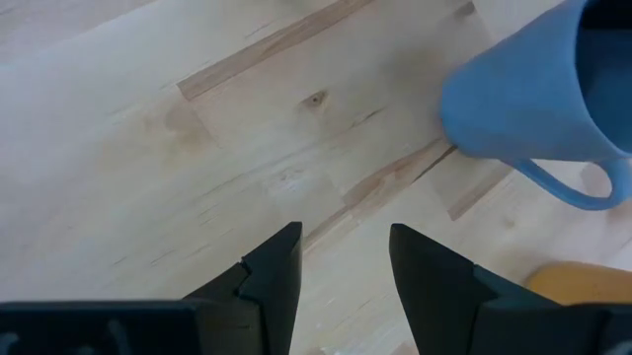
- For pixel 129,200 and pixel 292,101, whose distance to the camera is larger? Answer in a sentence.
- I think pixel 292,101.
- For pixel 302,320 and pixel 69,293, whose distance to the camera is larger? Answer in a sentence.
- I think pixel 302,320.
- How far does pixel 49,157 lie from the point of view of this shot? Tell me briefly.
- 16.3 cm from the camera.
